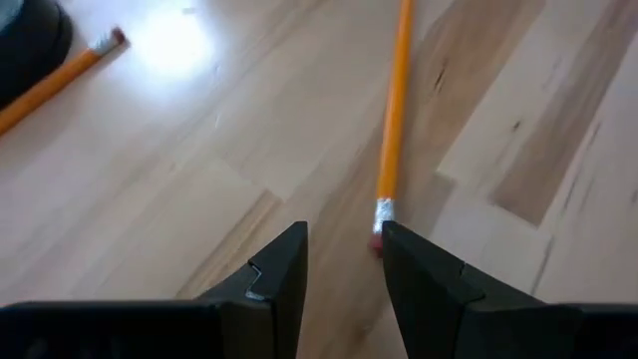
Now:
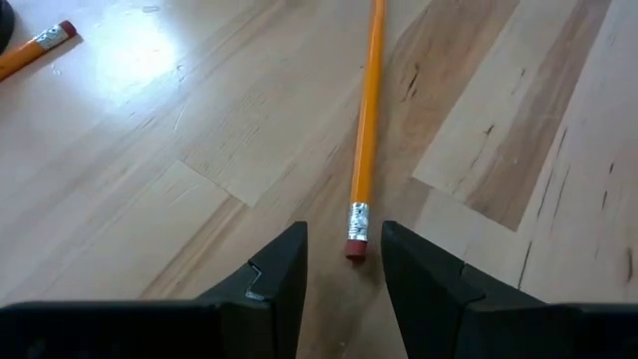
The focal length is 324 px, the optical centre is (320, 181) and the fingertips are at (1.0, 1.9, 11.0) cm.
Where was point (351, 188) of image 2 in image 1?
[377, 183]
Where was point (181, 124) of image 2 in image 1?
[221, 122]
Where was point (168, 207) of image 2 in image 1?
[212, 200]
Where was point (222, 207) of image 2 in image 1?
[260, 201]
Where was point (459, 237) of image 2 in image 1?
[480, 233]
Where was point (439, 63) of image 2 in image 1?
[467, 56]
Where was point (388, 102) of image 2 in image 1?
[414, 97]
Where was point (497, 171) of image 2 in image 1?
[523, 166]
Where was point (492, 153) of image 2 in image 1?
[519, 148]
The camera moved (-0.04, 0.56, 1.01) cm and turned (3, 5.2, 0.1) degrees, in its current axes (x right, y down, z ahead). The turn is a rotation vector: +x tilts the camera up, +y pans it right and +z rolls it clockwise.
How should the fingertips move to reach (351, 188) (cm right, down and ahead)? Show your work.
Match in image 1: (377, 183)
Lens distortion: small
With the camera's turn undone = (377, 183) rotated by (-3, -5.2, -0.1) degrees = (347, 200)
Parallax in y = 200 - 188 = 12 px
Pixels from centre = 200 - 181 = 19 px
Depth = (focal length * move down - pixels from centre * move ahead) / parallax = (324 * 0.56 - 19 * 1.01) / 12 = (181.44 - 19.19) / 12 = 162.25 / 12 = 13.5 cm
Right of the camera = (x - centre x) * depth / focal length = (351 - 320) * 13.5 / 324 = 1.3 cm
Down from the camera = (y - centre y) * depth / focal length = (188 - 181) * 13.5 / 324 = 0.3 cm
From the fingertips = (right, down, depth) - fingertips = (1.3, 0.3, 13.5) - (1.0, 1.9, 11.0) = (0.3, -1.6, 2.5) cm
Between the fingers? no
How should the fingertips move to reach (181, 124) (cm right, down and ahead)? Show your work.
Match in image 1: (221, 122)
Lens distortion: small
With the camera's turn undone = (221, 122) rotated by (-3, -5.2, -0.1) degrees = (189, 138)
Parallax in y = 138 - 124 = 14 px
Pixels from centre = 138 - 181 = -43 px
Depth = (focal length * move down - pixels from centre * move ahead) / parallax = (324 * 0.56 - (-43) * 1.01) / 14 = (181.44 - (-43.43)) / 14 = 224.87 / 14 = 16.1 cm
Right of the camera = (x - centre x) * depth / focal length = (181 - 320) * 16.1 / 324 = -6.9 cm
Down from the camera = (y - centre y) * depth / focal length = (124 - 181) * 16.1 / 324 = -2.8 cm
From the fingertips = (right, down, depth) - fingertips = (-6.9, -2.8, 16.1) - (1.0, 1.9, 11.0) = (-7.9, -4.7, 5.1) cm
Between the fingers? no
